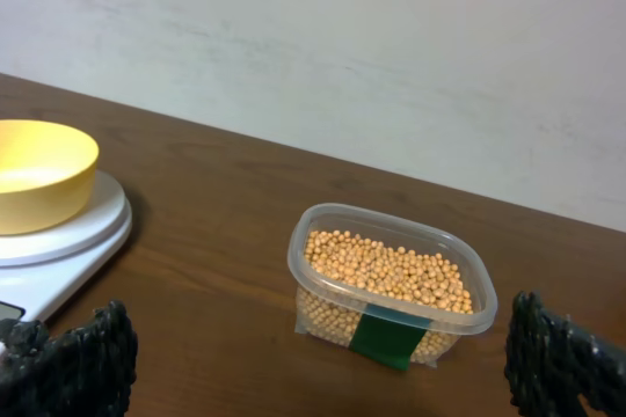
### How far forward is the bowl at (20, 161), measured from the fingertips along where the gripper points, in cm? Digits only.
23.9

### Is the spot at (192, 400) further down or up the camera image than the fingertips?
Down

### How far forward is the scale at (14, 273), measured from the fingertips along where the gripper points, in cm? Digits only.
15.1

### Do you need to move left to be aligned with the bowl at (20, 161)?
Yes

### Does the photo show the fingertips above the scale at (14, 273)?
No

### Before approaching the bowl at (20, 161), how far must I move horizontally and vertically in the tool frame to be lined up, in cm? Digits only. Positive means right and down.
-25.9, 2.8

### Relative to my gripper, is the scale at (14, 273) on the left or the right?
left

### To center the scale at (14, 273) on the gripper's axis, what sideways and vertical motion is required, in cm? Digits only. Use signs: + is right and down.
-21.8, 8.5

